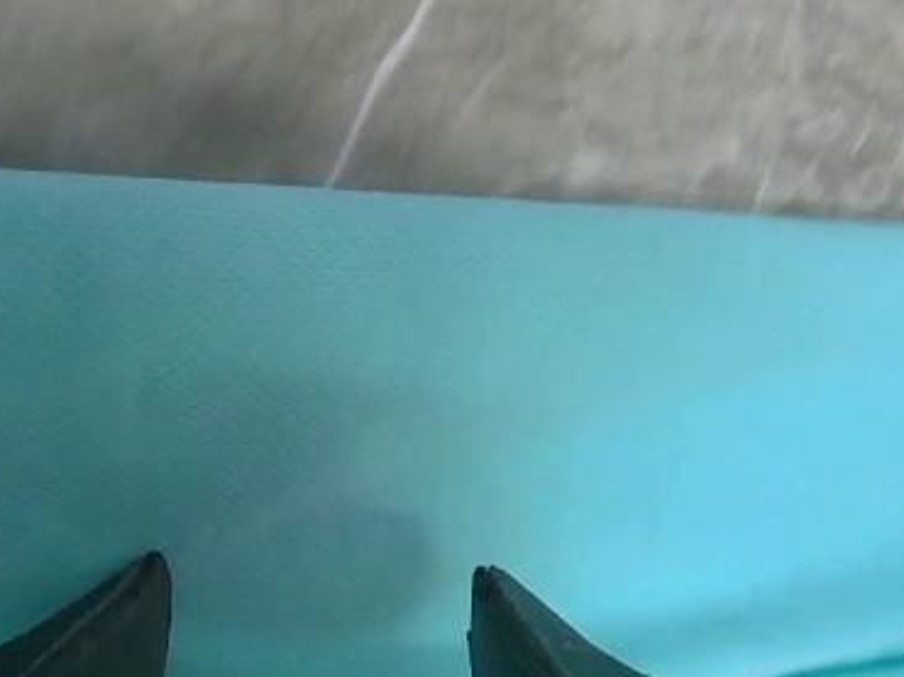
Question: How far must the end effector move forward until its tips are level with the teal cloth at (812, 465)? Answer in centimetres.
Answer: 6.1

Question: Sideways, where's the teal cloth at (812, 465) compared to the fingertips? Answer in centimetres.
Answer: right: 11.2

